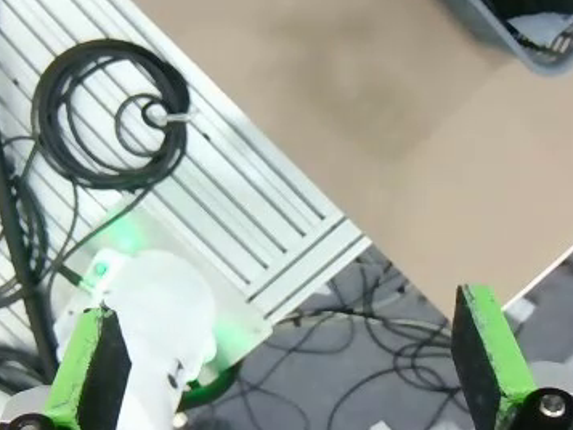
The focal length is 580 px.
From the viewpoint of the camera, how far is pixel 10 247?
25.36 inches

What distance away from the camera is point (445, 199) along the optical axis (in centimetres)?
50.1

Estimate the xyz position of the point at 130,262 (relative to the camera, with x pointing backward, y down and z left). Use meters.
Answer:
(-0.654, 0.055, 0.178)

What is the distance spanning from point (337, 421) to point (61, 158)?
127.8cm

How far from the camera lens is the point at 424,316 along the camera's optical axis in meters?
1.524

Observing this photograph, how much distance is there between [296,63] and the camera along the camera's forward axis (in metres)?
0.469

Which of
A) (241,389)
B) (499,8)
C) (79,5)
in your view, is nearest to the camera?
(499,8)

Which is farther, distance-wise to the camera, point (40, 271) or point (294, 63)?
point (40, 271)

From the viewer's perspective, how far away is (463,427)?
1.641 meters

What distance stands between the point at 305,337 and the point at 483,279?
42.14 inches

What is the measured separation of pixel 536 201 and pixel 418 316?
3.516 ft

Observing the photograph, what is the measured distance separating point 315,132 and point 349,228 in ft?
0.659

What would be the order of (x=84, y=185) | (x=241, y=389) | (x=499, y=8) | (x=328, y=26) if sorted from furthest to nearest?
1. (x=241, y=389)
2. (x=84, y=185)
3. (x=328, y=26)
4. (x=499, y=8)

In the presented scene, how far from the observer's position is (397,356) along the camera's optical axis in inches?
61.78

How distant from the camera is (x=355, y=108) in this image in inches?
18.86

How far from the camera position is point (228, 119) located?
62.5cm

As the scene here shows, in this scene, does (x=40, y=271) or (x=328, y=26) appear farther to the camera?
(x=40, y=271)

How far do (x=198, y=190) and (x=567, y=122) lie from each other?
396 millimetres

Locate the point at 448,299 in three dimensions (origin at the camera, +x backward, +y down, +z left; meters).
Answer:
(-0.531, 0.080, -0.151)

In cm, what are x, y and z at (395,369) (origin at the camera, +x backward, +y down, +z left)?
(-158.2, 43.5, -30.2)

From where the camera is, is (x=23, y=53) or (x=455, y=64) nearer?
(x=455, y=64)

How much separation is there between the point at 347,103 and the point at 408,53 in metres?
0.066

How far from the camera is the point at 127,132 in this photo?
2.075 ft
